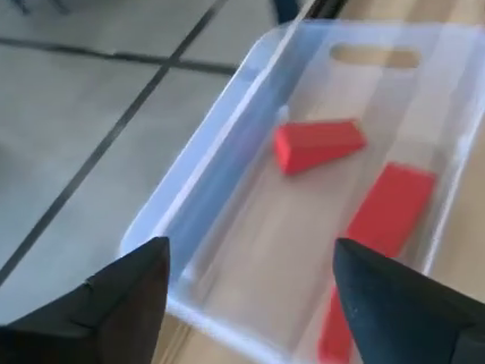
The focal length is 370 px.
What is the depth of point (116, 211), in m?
1.548
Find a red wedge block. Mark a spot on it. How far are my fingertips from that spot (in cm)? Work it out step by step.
Where the fingertips would meet: at (258, 256), depth ≈ 11.0 cm
Red wedge block: at (318, 145), depth ≈ 26.1 cm
Ahead = object depth − fingertip depth = 26.1 − 11.0 = 15.1 cm
Right of the fingertips ≈ 5.7 cm
Down from the fingertips ≈ -5.2 cm
Total distance = √(ahead² + right² + down²) = √(15.1² + 5.7² + (-5.2)²) = 17.0 cm
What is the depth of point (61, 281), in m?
1.451
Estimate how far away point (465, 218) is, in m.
0.219
